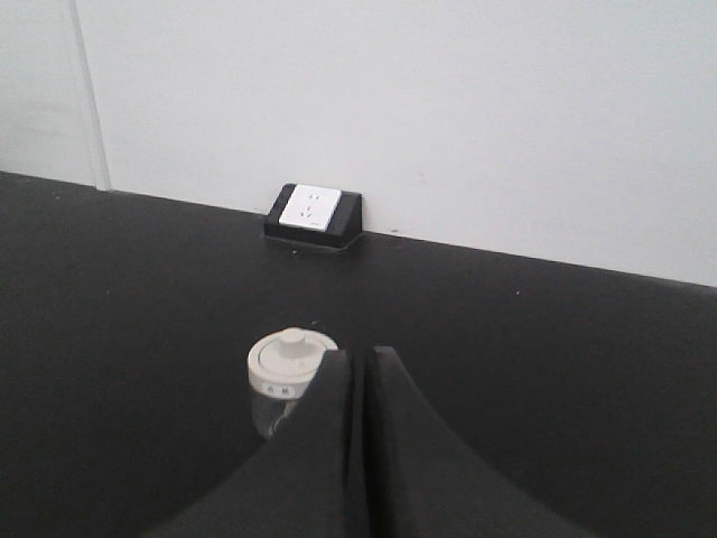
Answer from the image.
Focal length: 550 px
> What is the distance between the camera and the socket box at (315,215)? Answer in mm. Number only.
901
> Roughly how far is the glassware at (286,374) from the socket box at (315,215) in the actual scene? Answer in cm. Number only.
47.1
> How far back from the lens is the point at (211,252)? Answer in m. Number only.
0.866
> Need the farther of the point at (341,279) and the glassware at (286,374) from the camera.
point at (341,279)
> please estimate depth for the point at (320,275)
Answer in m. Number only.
0.797
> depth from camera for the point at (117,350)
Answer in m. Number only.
0.630
